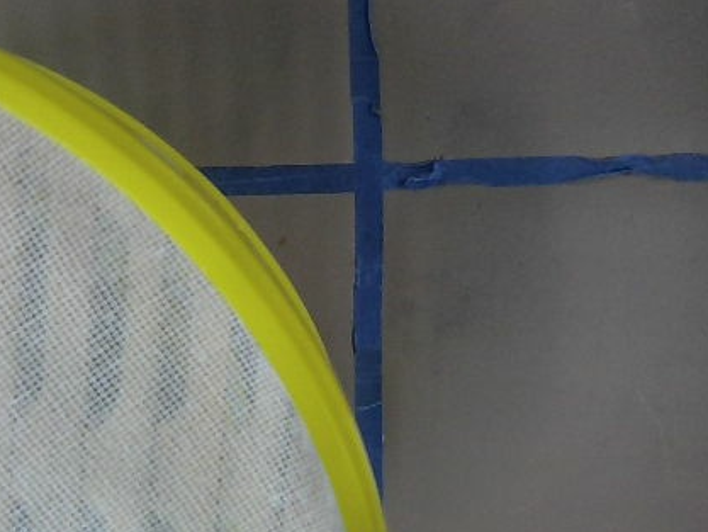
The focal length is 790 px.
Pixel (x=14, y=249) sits 6.4 in from the camera.
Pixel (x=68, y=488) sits 6.7 in from the camera.
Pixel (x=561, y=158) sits 11.1 in from the camera.
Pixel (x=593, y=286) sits 11.5 in from the camera.
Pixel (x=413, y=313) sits 11.3 in from the camera.
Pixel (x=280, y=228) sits 10.9 in from the camera.
